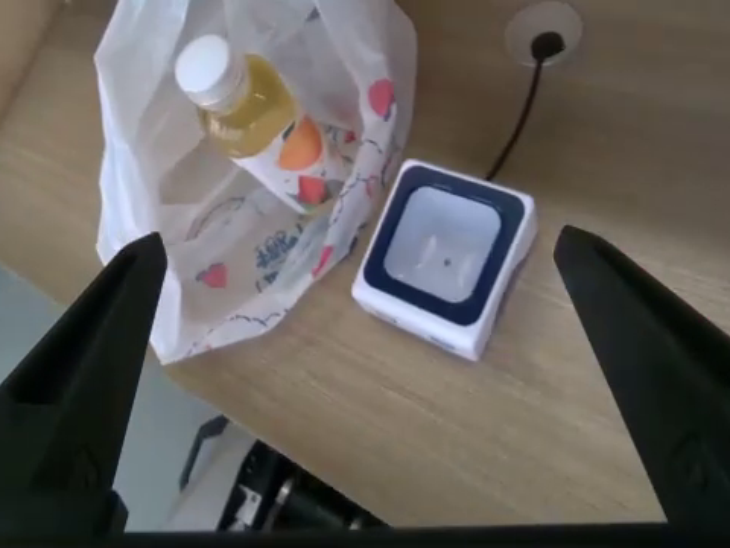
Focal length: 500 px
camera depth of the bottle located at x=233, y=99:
28.4cm
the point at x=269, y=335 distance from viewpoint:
42.1cm
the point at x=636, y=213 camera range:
36.6cm
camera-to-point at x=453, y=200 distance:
33.4cm
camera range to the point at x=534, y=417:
35.3cm
